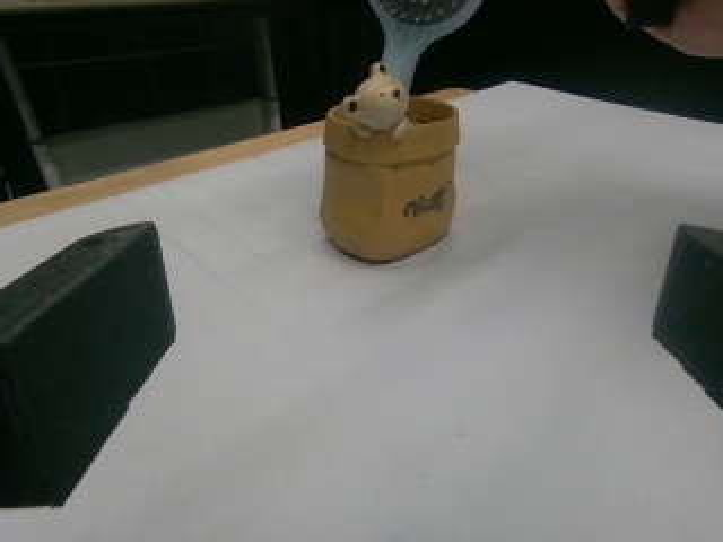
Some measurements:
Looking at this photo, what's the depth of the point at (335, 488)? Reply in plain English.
168 millimetres from the camera.
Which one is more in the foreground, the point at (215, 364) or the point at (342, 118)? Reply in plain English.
It looks like the point at (215, 364) is nearer.
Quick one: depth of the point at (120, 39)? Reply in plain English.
The point at (120, 39) sits about 1565 millimetres away.
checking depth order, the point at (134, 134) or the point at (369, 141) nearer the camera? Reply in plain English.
Closer: the point at (369, 141)
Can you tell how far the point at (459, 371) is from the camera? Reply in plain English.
Estimated at 212 millimetres.
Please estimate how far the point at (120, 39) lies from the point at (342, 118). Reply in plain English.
Straight line: 1621 millimetres.
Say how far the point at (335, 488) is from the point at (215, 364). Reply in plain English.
Around 83 millimetres, point to point.
